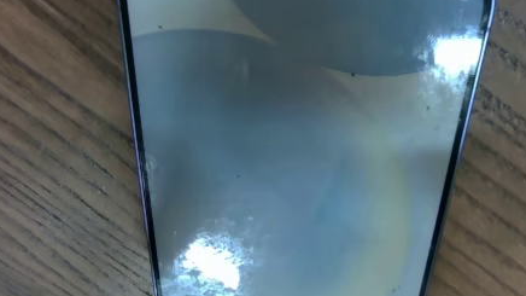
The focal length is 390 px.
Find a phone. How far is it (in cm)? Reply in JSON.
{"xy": [303, 76], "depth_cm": 9.5}
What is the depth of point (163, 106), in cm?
9.7
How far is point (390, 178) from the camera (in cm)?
10.7
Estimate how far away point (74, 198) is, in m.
0.11
